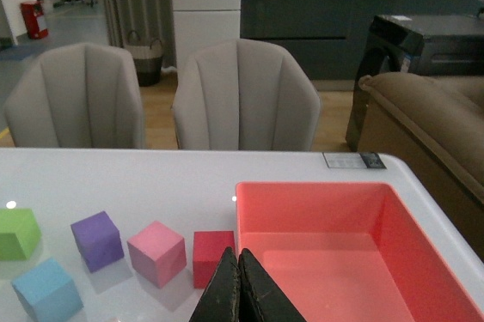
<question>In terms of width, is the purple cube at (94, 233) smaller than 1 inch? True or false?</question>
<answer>False.</answer>
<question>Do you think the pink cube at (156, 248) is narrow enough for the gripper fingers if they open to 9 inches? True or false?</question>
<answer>True.</answer>
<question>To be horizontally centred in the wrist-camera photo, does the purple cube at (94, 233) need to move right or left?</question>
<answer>Right.</answer>
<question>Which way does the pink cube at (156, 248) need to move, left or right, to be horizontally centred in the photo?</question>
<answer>Right.</answer>
